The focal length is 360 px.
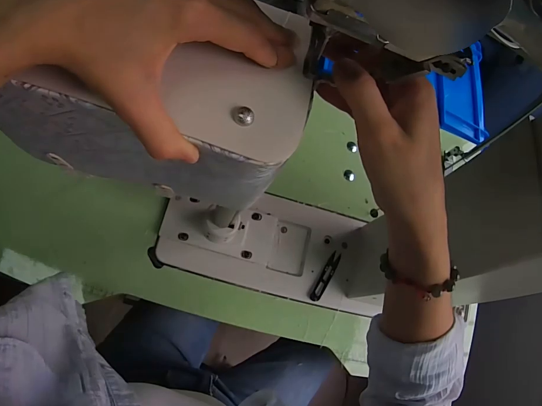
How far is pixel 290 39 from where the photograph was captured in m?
0.22

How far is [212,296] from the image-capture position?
62.4 cm

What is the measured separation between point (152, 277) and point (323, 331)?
0.33 metres

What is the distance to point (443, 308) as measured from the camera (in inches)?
10.11

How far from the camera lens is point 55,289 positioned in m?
0.40

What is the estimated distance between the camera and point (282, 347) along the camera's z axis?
28.50 inches

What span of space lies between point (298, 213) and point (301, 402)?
0.38 meters

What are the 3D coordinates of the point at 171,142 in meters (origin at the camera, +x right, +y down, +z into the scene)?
(-0.053, -0.033, 0.188)

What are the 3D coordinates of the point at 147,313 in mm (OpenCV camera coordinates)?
(-215, 204, 608)

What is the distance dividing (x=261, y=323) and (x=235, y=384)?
0.437 feet

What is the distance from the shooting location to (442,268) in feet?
0.76

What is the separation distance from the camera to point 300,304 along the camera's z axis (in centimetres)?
65.1

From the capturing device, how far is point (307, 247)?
2.236 feet

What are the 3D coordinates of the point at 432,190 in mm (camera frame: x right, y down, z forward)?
(101, -7, 206)

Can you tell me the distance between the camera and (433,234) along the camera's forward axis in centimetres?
21.6
